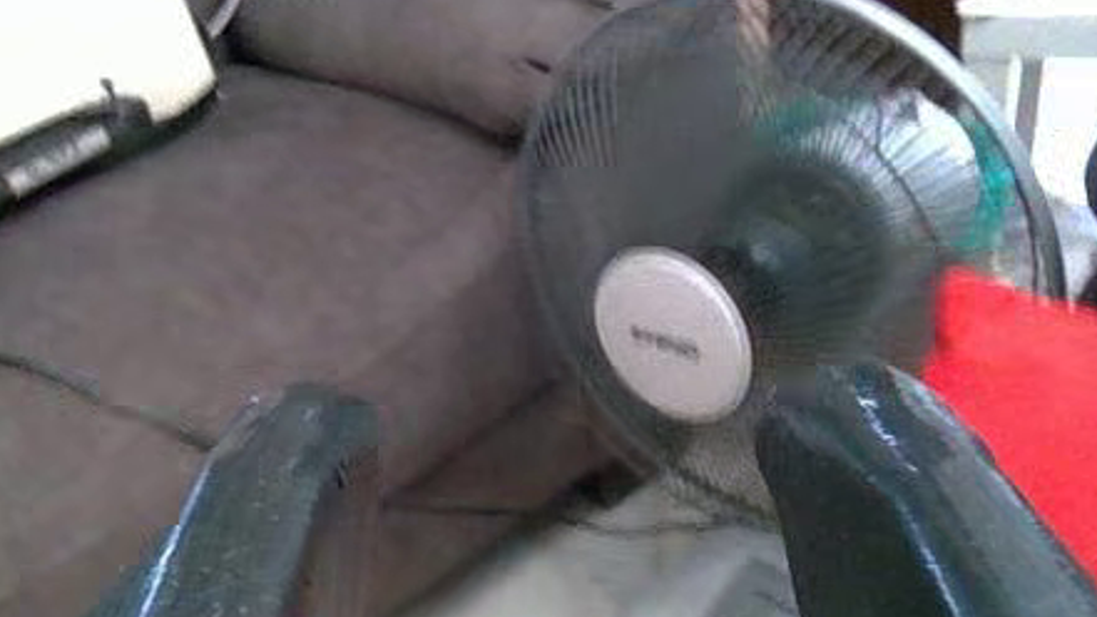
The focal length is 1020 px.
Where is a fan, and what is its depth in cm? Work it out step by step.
Pixel: (764, 165)
Opposite edges: (568, 355), (956, 65)
Span in pixels = sqrt((956 - 568)**2 + (355 - 65)**2) = 484 px
Actual span ~ 26.6 cm
Depth = focal length * actual span / span in pixels = 1020 * 26.6 / 484 = 56.1 cm
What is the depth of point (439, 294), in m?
0.69
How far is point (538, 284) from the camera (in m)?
0.65
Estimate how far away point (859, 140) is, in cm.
49.0
